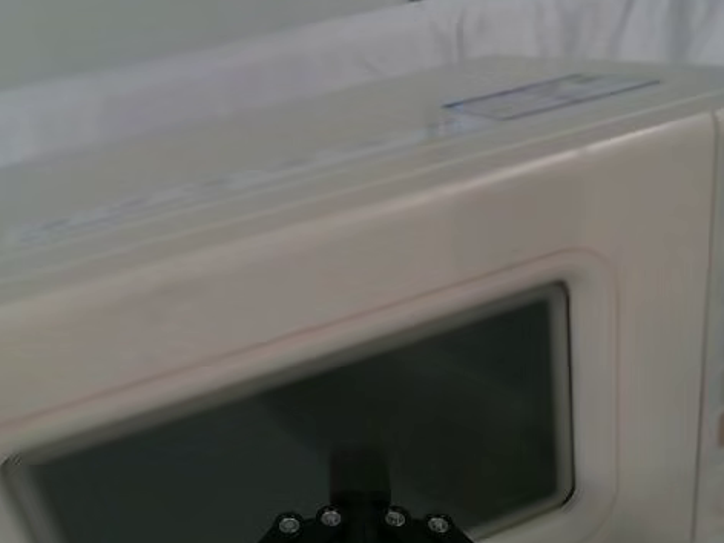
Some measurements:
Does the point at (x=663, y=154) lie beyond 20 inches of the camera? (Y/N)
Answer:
N
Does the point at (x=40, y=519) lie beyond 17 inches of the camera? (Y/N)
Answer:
N
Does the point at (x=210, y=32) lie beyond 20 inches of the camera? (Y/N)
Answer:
Y
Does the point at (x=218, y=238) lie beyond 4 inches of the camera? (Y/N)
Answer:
Y
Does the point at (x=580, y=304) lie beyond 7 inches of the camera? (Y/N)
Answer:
Y
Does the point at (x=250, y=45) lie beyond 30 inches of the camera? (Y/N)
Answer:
N
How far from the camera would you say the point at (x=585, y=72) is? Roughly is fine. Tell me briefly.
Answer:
Somewhere near 14 inches.
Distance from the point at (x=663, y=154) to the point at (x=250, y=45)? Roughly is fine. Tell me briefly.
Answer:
It comes to 15 inches.
